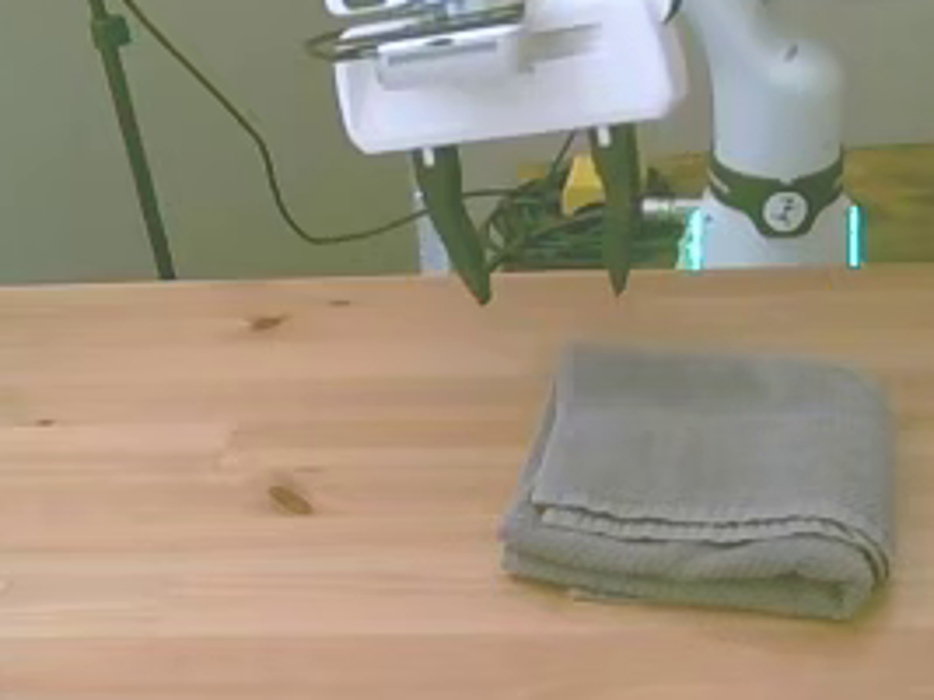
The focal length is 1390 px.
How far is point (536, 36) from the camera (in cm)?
74.1
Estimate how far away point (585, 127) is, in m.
0.76
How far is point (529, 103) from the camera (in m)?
0.75
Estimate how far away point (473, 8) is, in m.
0.73
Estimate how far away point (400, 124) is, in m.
0.79
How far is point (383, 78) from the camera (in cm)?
78.2
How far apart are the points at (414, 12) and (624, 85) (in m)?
0.12
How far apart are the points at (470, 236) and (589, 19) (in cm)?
15.6
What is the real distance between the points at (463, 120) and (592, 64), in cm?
8.5
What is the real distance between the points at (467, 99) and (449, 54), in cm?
2.6
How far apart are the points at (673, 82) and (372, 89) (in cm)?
17.5
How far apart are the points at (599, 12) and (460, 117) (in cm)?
10.4
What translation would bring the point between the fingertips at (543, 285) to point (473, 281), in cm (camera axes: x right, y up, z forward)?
-4.2, 0.2, 0.6
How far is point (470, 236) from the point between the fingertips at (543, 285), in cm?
5.2
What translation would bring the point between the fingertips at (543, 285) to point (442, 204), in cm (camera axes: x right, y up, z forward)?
-5.9, 4.6, -0.9
